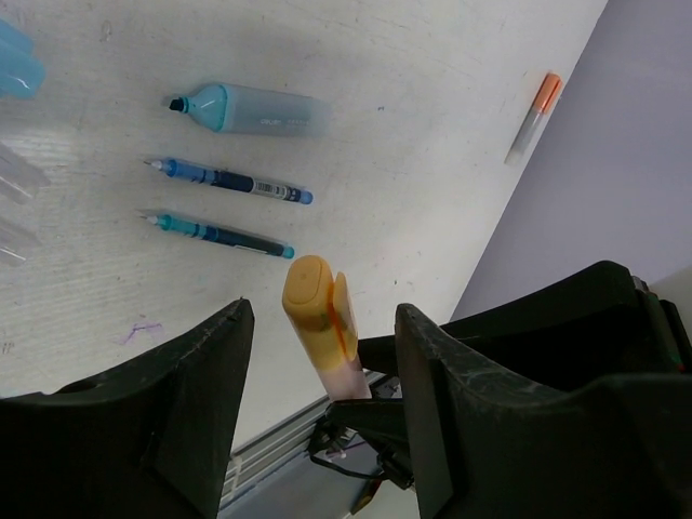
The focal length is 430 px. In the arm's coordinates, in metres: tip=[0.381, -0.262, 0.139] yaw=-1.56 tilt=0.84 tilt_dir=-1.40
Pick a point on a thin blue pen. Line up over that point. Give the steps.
Thin blue pen: pixel (176, 168)
Going straight down, the gripper lands at: (322, 311)
Offset right in the picture ≈ 0.014 m (measured parallel to the ground, though from here the point appears left of the landing spot)
Offset up in the picture ≈ 0.005 m
Picture right, in the arm's axes = (cos(yaw), sin(yaw)) = (cos(-1.56), sin(-1.56)) = (0.011, -1.000)
Picture up, in the arm's axes = (-sin(yaw), cos(yaw)) = (1.000, 0.011)
Move = offset right × picture right + offset up × picture up = 0.014 × (0.011, -1.000) + 0.005 × (1.000, 0.011) = (0.005, -0.014) m
New position = tip + move = (0.381, -0.262) + (0.005, -0.014) = (0.386, -0.276) m
Distance to move = √(0.005² + (-0.014)²) = 0.015 m
Lined up already (within 0.02 m)? 0.015 < 0.02, so yes
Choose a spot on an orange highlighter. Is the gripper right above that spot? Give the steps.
Orange highlighter: pixel (316, 300)
Going straight down, the gripper lands at: (322, 311)
Offset right in the picture ≈ -0.009 m
Offset up in the picture ≈ 0.018 m
Picture right, in the arm's axes = (cos(yaw), sin(yaw)) = (cos(-1.56), sin(-1.56)) = (0.011, -1.000)
Picture up, in the arm's axes = (-sin(yaw), cos(yaw)) = (1.000, 0.011)
Move = offset right × picture right + offset up × picture up = -0.009 × (0.011, -1.000) + 0.018 × (1.000, 0.011) = (0.018, 0.009) m
New position = tip + move = (0.381, -0.262) + (0.018, 0.009) = (0.399, -0.253) m
Distance to move = √(0.018² + 0.009²) = 0.02012 m
Lined up (within 0.02 m)? 0.02012 ≥ 0.02, so no
